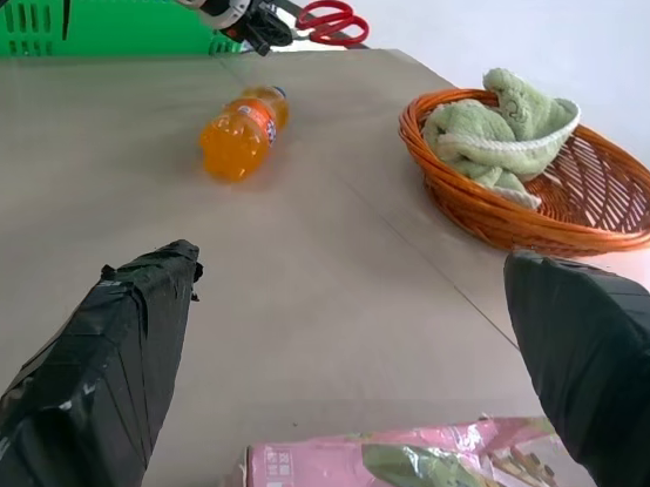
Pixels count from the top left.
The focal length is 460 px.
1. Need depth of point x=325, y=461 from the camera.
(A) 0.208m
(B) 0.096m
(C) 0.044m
(A) 0.208m
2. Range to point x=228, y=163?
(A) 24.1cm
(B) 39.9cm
(B) 39.9cm
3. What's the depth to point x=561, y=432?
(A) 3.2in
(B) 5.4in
(A) 3.2in
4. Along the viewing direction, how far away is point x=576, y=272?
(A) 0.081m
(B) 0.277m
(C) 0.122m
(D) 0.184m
(A) 0.081m
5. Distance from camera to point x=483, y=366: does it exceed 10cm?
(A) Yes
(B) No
(A) Yes
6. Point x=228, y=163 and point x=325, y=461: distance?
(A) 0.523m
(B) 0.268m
(B) 0.268m
